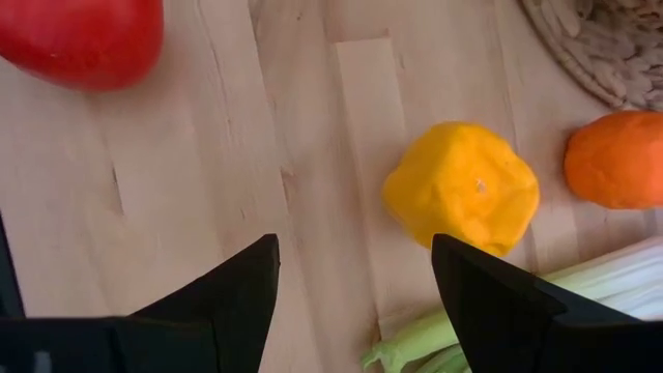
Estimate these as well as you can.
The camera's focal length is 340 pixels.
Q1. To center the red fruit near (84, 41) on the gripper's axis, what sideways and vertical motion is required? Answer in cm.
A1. left: 11.2 cm and up: 6.4 cm

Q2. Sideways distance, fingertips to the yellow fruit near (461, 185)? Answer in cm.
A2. right: 5.3 cm

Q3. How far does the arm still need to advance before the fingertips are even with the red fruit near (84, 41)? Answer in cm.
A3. approximately 5.3 cm

